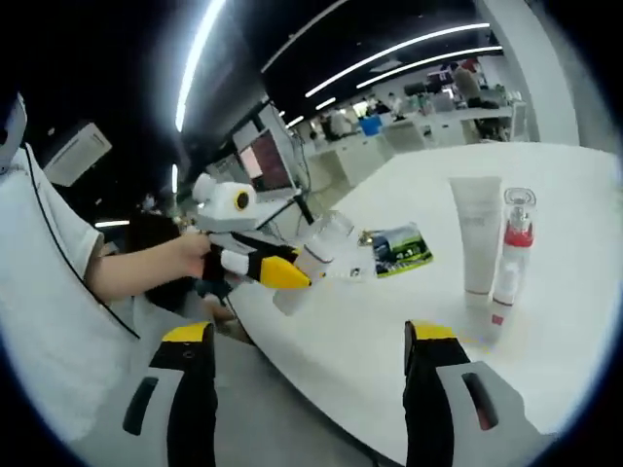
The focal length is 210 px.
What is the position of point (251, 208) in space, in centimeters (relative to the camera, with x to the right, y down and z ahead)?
(-7.8, -3.5, 27.4)

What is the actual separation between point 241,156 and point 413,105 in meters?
5.22

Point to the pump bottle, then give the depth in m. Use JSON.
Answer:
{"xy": [316, 254], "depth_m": 0.190}

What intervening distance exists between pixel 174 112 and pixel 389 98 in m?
5.01

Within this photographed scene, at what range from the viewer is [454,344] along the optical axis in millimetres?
70

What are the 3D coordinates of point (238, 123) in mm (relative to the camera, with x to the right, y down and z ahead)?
(-239, -378, 600)

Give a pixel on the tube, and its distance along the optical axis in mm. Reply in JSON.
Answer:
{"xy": [478, 238], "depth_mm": 170}

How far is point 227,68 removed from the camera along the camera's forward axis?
0.47 meters

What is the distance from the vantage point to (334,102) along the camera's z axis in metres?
4.75

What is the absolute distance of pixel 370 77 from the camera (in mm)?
4186

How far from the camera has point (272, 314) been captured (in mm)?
429

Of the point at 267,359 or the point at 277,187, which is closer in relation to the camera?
the point at 267,359

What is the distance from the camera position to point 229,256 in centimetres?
21.0

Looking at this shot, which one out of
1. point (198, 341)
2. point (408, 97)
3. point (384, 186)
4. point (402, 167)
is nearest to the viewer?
point (198, 341)

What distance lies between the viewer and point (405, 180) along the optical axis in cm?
72.7

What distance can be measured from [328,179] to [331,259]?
3.71 meters

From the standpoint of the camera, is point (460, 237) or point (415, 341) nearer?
point (415, 341)

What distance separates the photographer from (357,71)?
409.5cm

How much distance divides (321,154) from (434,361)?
3.63 meters

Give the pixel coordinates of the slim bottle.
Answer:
[510, 258]
